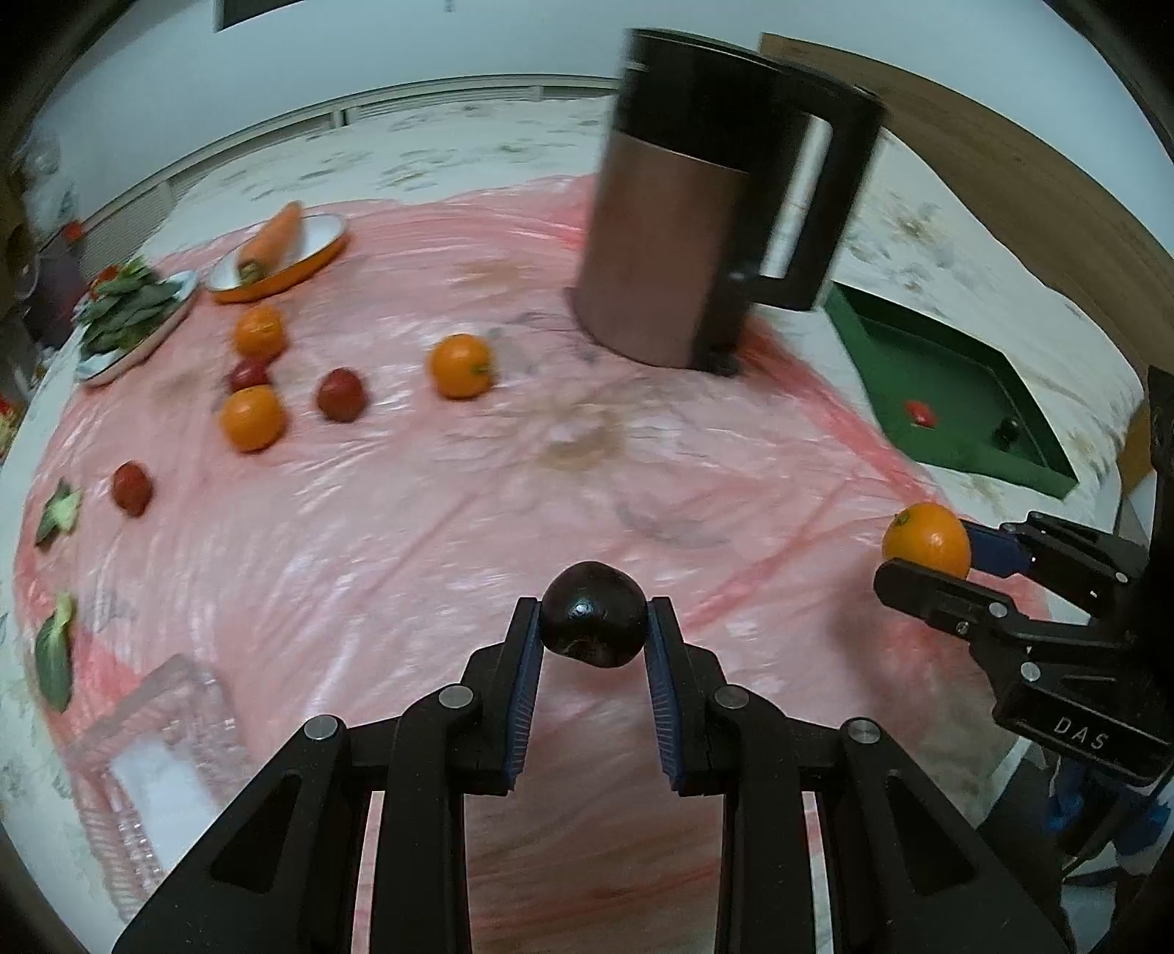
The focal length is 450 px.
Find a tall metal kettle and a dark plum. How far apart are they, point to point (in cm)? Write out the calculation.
Tall metal kettle: at (690, 213), depth ~ 22.6 cm
Dark plum: at (593, 624), depth ~ 10.6 cm
Difference across the image ~ 20.9 cm
Depth difference = 22.6 - 10.6 = 12.0 cm
Total distance = sqrt(difference across the image**2 + depth difference**2) = sqrt(20.9**2 + 12.0**2) = 24.1 cm
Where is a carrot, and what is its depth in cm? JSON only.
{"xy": [276, 243], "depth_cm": 31.5}
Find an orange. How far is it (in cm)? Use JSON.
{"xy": [927, 540], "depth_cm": 12.3}
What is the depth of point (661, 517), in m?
0.219
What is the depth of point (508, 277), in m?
0.340
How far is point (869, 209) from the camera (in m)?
0.555
